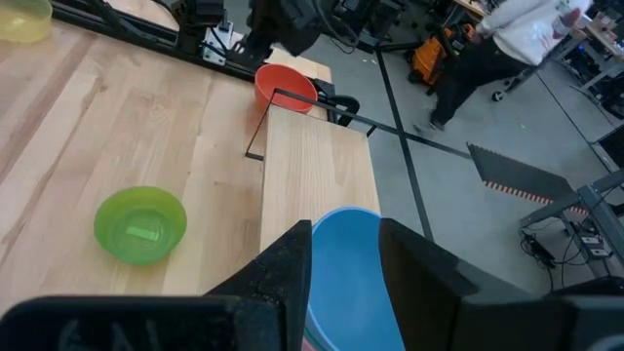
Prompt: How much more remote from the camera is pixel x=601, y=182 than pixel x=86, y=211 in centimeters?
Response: 172.0

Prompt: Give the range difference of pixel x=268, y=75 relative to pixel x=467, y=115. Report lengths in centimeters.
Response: -244.7

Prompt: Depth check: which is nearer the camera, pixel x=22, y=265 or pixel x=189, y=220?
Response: pixel x=22, y=265

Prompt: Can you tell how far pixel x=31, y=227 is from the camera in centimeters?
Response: 42.4

